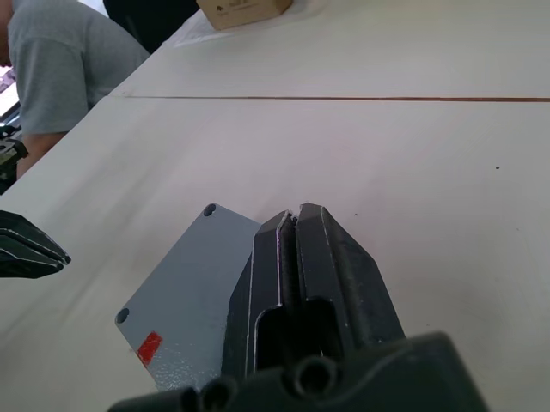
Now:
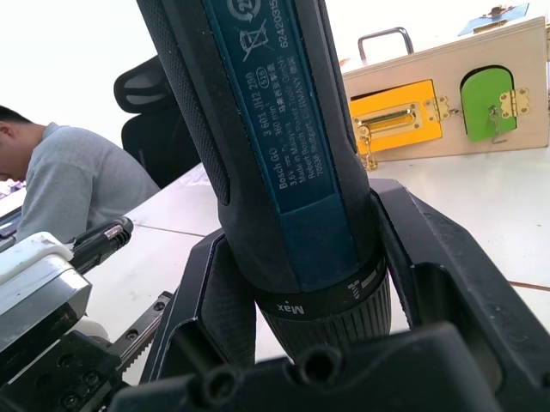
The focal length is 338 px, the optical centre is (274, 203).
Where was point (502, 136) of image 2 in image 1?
out of view
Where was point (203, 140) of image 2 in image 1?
moved
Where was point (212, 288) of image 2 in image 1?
on the gripper
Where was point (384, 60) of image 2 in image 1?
out of view
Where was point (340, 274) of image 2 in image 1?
moved
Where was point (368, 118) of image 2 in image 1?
out of view
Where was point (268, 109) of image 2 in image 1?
moved
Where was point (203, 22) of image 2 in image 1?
moved
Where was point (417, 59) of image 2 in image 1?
out of view
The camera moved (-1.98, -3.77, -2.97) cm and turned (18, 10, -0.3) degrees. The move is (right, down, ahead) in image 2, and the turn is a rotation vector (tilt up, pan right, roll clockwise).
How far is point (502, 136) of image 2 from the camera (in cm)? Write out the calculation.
Match in image 1: out of view, so can't triangulate
Depth ≈ 34.1 cm
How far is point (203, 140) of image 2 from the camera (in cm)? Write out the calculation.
Match in image 1: it moved, so can't triangulate
Depth ≈ 6.4 cm
